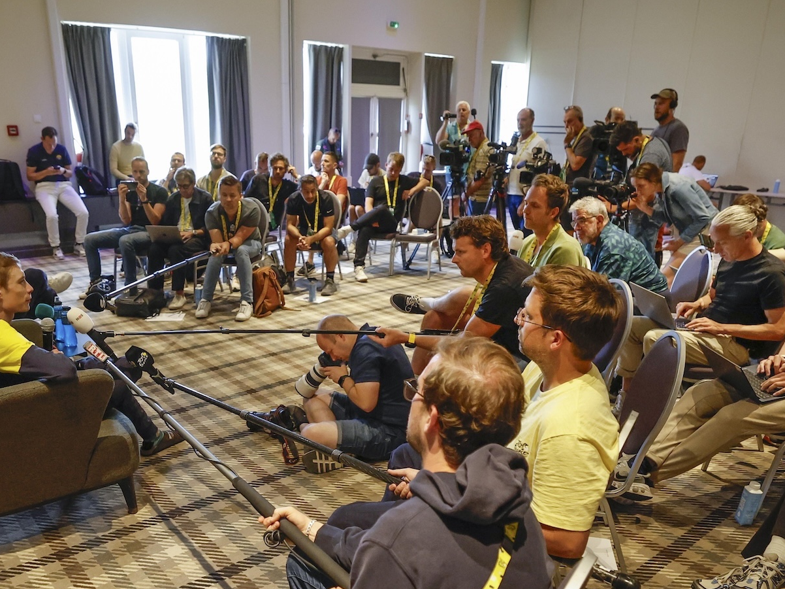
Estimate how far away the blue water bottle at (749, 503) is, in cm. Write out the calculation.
Edges: (757, 480), (742, 525)
Actual size parallel to the image plane ≈ 19.9 cm
Size in pixels = √((757 − 742)² + (525 − 480)²) = 47 px
Focal length ≈ 660 px
Depth = focal length × actual size ÷ size in pixels = 660 × 19.9 ÷ 47 = 279.4 cm
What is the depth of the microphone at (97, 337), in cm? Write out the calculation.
Edges: (66, 316), (115, 356)
Actual size parallel to the image plane ≈ 23.9 cm
Size in pixels = √((115 − 66)² + (356 − 316)²) = 63 px
Depth = focal length × actual size ÷ size in pixels = 660 × 23.9 ÷ 63 = 250.4 cm
